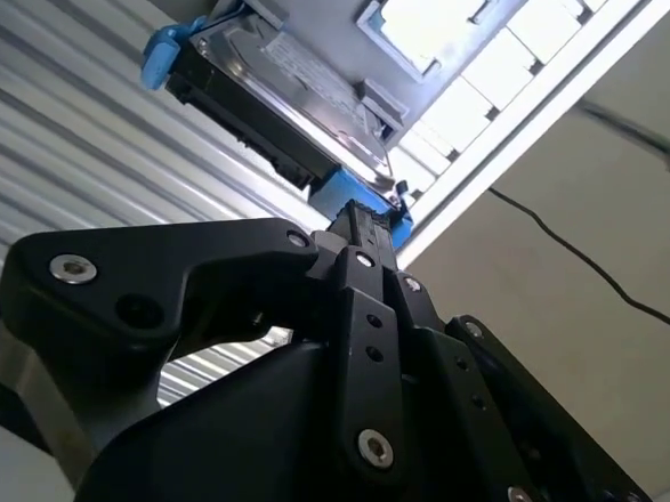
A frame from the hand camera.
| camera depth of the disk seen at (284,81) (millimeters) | 184 |
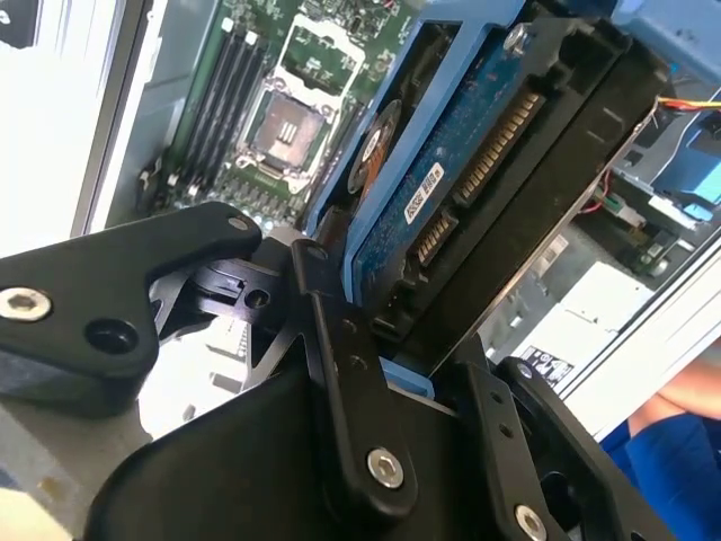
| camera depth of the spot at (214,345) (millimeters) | 370 |
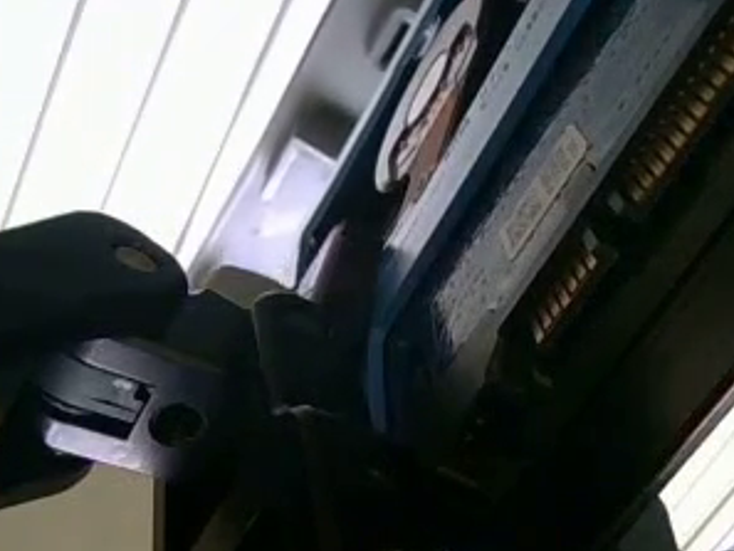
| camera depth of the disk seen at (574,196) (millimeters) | 101 |
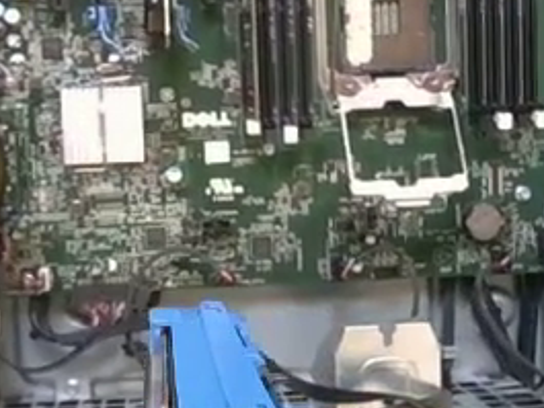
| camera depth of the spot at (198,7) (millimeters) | 446 |
